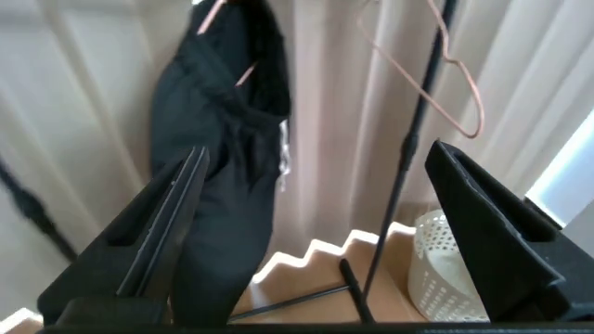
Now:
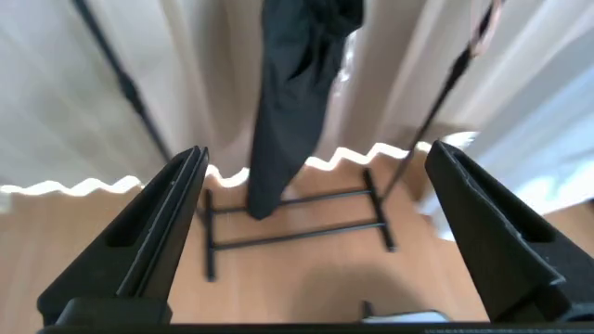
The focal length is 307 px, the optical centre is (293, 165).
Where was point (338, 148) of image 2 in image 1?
[312, 241]
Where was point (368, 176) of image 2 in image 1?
[345, 269]
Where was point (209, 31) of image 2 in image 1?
[147, 134]
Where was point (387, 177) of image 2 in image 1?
[366, 267]
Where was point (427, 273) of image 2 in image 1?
out of view
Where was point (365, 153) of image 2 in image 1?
[340, 243]
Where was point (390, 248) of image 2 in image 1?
out of view
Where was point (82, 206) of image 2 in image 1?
out of view
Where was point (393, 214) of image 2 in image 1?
[380, 311]
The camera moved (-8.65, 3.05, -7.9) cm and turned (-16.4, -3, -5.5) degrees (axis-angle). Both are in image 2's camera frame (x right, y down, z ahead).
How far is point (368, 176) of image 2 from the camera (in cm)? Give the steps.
Match in image 1: (345, 269)
Lens distortion: small
Without the rotation = (345, 269) rotated by (16.4, 3, 5.5) degrees = (353, 183)
Shift in x = 353 - 368 = -15 px
Pixels from centre = 353 - 293 = 60 px
Depth = (focal length · move right - pixels from centre · move ahead) / shift = (307 · (-8.65) - 60 · (-7.9)) / (-15) = (-2655.55 - (-474)) / (-15) = -2181.55 / (-15) = 145.4 cm
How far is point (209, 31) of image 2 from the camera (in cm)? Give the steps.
Match in image 1: (147, 134)
Lens distortion: small
Without the rotation = (147, 134) rotated by (16.4, 3, 5.5) degrees = (164, 28)
Shift in x = 164 - 209 = -45 px
Pixels from centre = 164 - 293 = -129 px
Depth = (focal length · move right - pixels from centre · move ahead) / shift = (307 · (-8.65) - (-129) · (-7.9)) / (-45) = (-2655.55 - 1019.1) / (-45) = -3674.65 / (-45) = 81.7 cm
